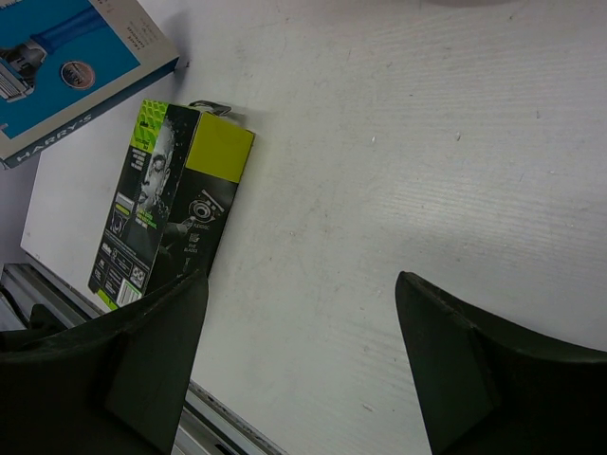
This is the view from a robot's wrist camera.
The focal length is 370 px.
(1) Which one is farther, camera-wise: pixel [99, 413] or pixel [452, 271]?
Solution: Pixel [452, 271] is farther.
(2) Find the distance between pixel [452, 271] and pixel [56, 436]. (Unit: centimeters)
Solution: They're about 18.5 centimeters apart.
(3) hey which is further back, pixel [337, 186] or pixel [435, 104]
Solution: Pixel [337, 186] is the farther one.
(4) What's the spatial distance between pixel [435, 104] and pixel [99, 413]? (Unit: centimeters)
Solution: Estimated: 21.8 centimeters.
